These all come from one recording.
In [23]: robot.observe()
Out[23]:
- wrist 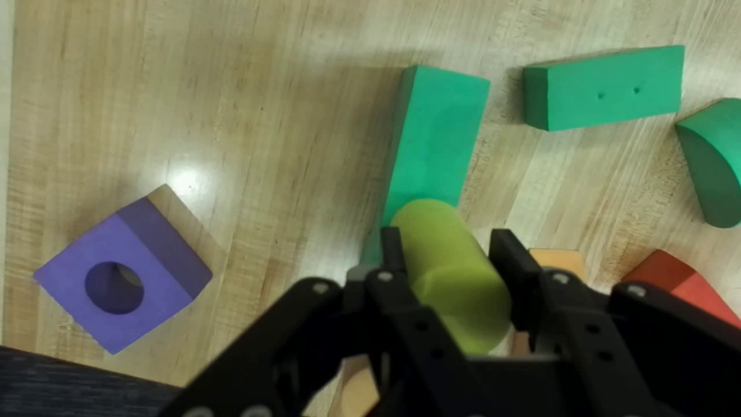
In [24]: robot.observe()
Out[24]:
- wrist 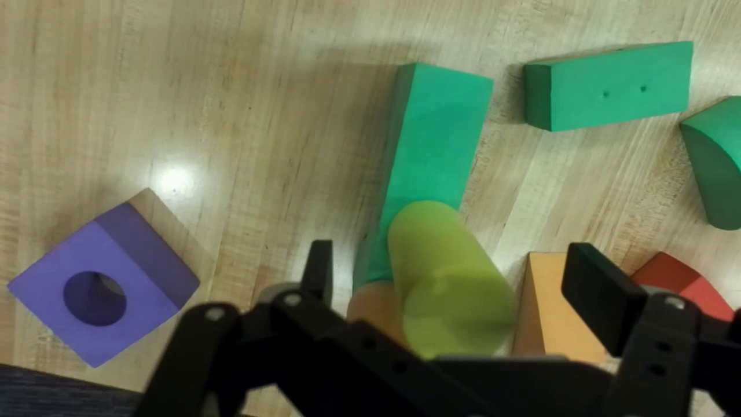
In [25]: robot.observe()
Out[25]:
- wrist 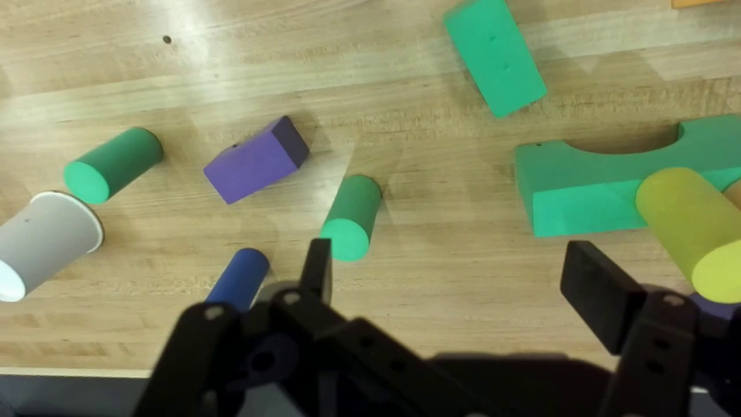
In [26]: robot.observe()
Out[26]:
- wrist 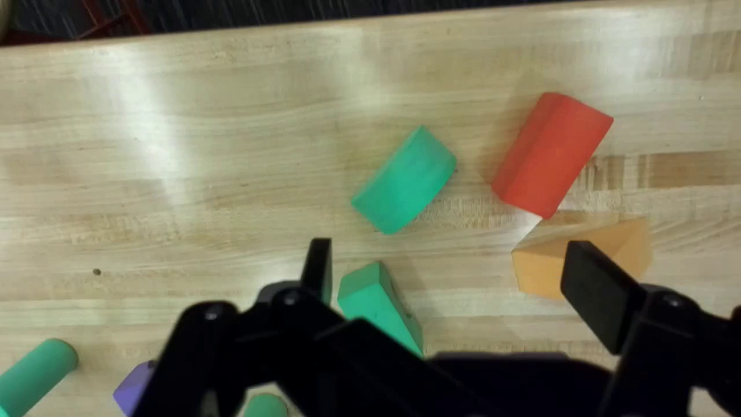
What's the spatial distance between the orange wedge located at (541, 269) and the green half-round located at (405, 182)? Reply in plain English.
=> The distance is about 131 millimetres.
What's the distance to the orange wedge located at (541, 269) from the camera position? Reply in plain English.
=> 324 millimetres.
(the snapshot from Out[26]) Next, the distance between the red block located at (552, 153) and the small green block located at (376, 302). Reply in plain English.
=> I'd say 160 millimetres.
